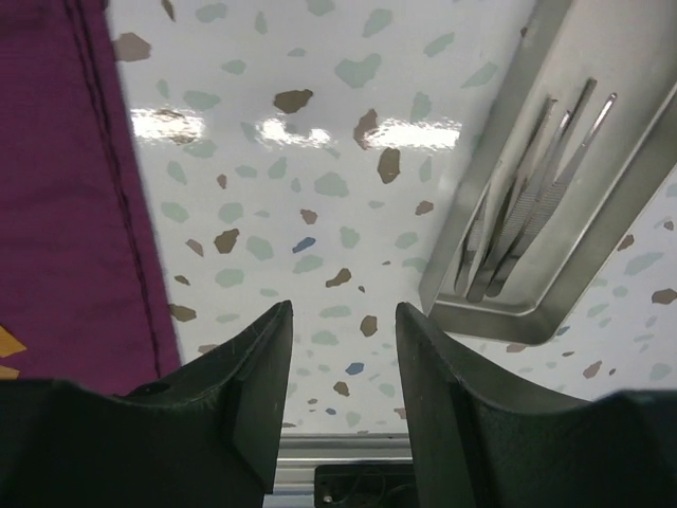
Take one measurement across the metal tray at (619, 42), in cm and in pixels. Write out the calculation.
Real span ≈ 9.2 cm
Opposite edges: (483, 133), (646, 202)
Span in pixels = √((646 − 483)² + (202 − 133)²) = 177 px
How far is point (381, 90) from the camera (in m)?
0.202
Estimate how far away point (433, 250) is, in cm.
25.8
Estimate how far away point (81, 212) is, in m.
0.231
